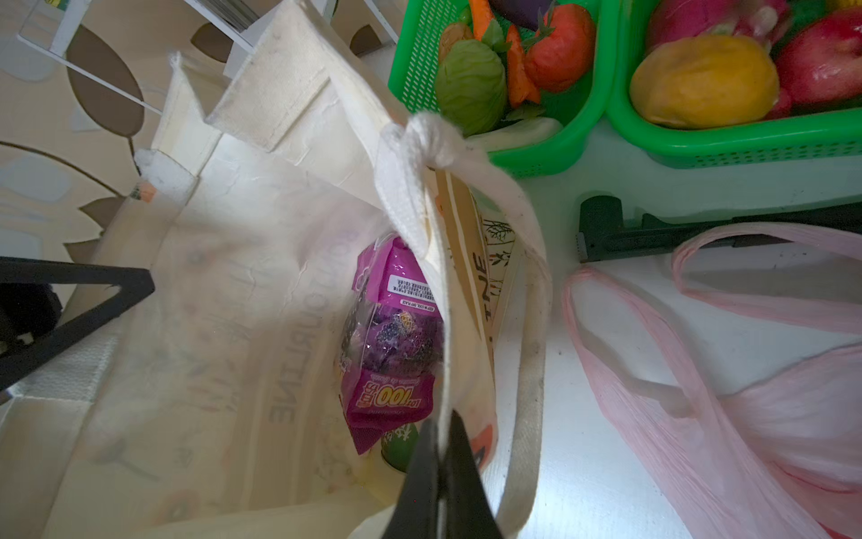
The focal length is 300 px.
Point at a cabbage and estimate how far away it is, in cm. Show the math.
Pixel: (471, 73)
Edge pixels: (435, 91), (505, 83)
Size in the image = √((505 − 435)² + (91 − 83)²) = 70 px
Actual size ≈ 7.9 cm
Distance = focal length × actual size / size in the image = 300 × 7.9 / 70 = 33.9 cm
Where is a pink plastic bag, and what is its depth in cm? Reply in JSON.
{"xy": [755, 465], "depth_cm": 19.6}
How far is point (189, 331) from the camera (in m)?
0.229
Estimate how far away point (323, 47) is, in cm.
12.6
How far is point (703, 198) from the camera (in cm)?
26.9
